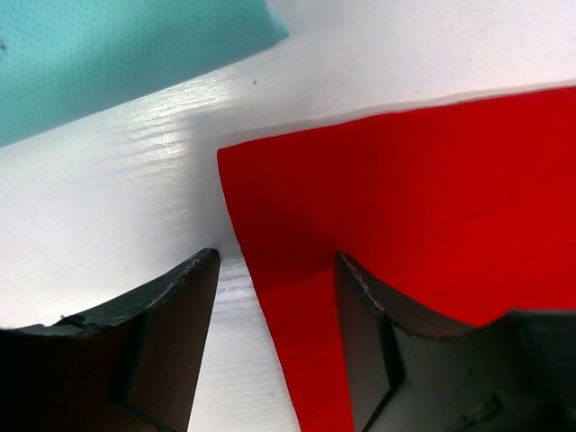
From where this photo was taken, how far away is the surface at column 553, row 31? Approximately 12.9 centimeters.
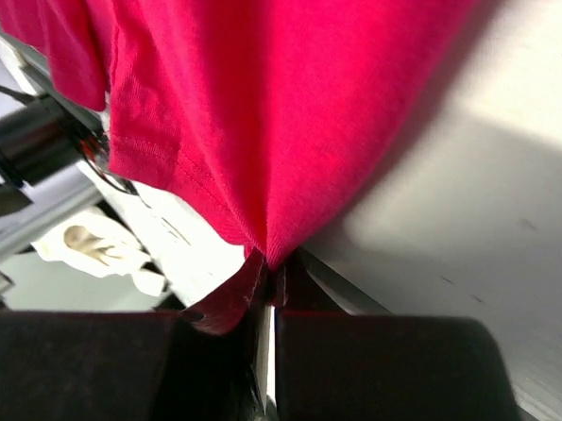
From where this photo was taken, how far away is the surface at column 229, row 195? Approximately 12.2 centimeters.
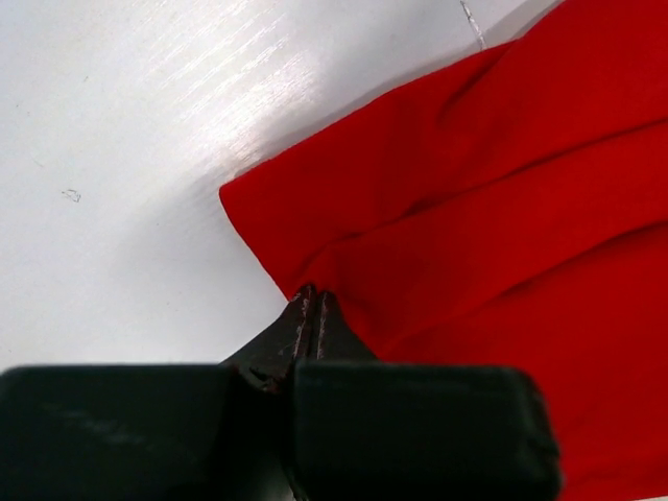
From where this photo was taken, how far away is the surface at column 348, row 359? Approximately 8.4 centimeters.
